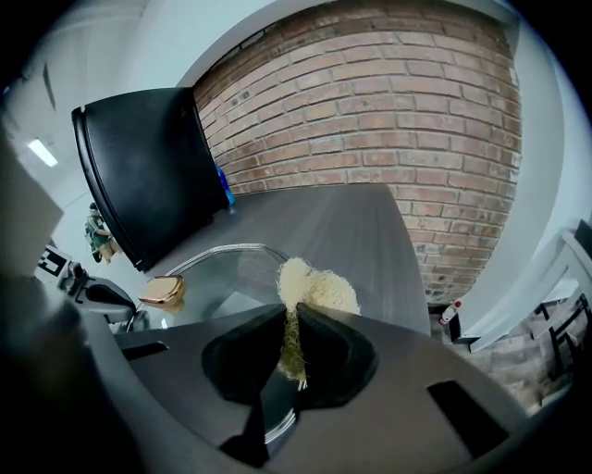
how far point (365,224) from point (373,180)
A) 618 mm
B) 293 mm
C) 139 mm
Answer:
B
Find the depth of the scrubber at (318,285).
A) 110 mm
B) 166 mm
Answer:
A
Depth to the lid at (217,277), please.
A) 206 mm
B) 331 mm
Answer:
A
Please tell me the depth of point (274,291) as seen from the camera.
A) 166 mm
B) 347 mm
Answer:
A
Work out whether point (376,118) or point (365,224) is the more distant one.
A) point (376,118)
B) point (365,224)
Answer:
A
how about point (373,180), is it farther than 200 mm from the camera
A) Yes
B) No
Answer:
A
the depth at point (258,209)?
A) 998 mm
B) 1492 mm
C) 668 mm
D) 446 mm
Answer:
D
